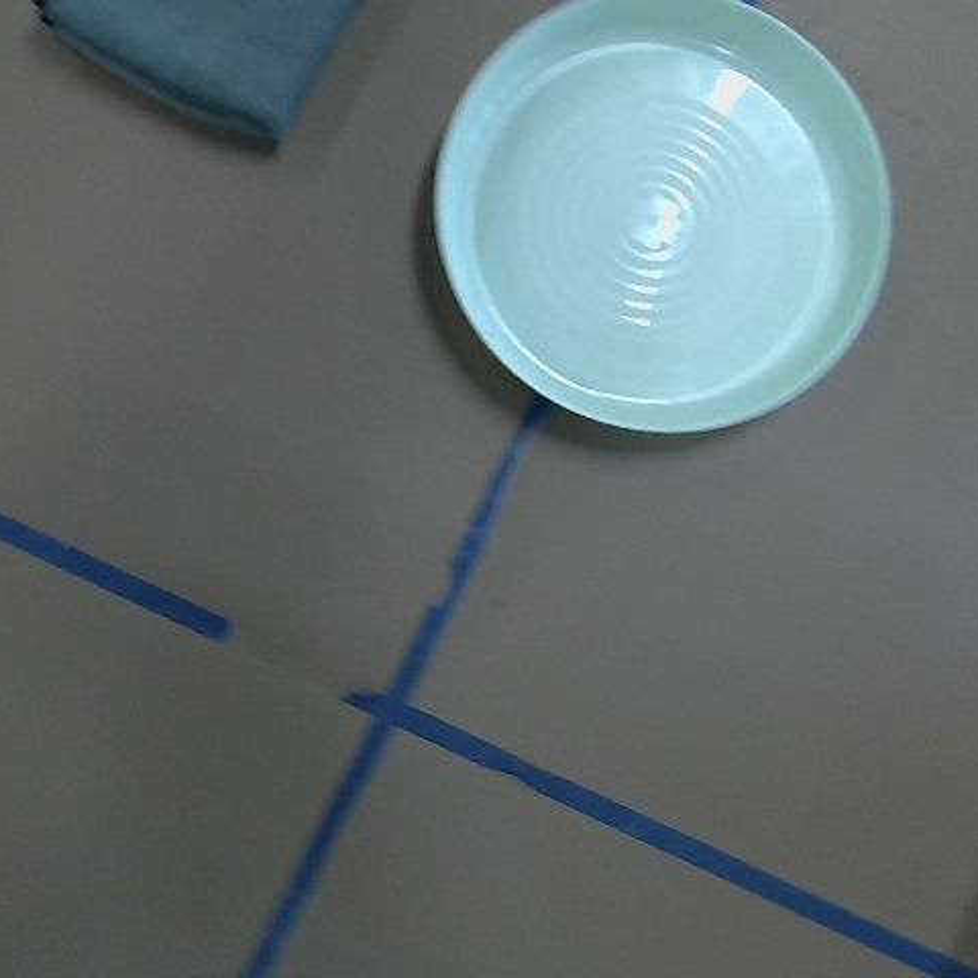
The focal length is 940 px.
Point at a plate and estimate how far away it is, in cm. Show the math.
Pixel: (665, 212)
Edge pixels: (437, 215), (889, 215)
Span in the image = 889 - 437 = 452 px
Physical span ~ 18.8 cm
Distance from the camera = focal length * physical span / span in the image = 940 * 18.8 / 452 = 39.1 cm
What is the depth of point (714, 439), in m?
0.392
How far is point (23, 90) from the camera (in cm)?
38.4
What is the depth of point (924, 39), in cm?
41.1
